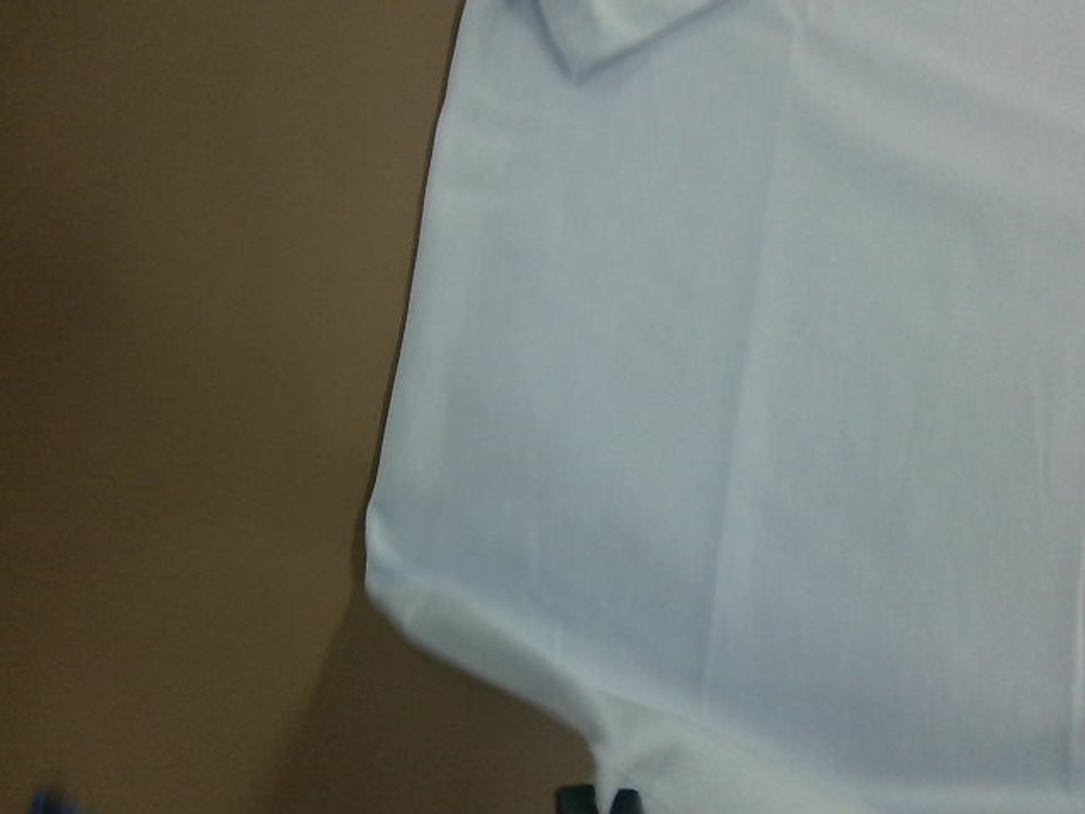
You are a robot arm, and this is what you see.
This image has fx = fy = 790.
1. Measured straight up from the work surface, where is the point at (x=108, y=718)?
0.000m
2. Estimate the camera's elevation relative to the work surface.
0.289m
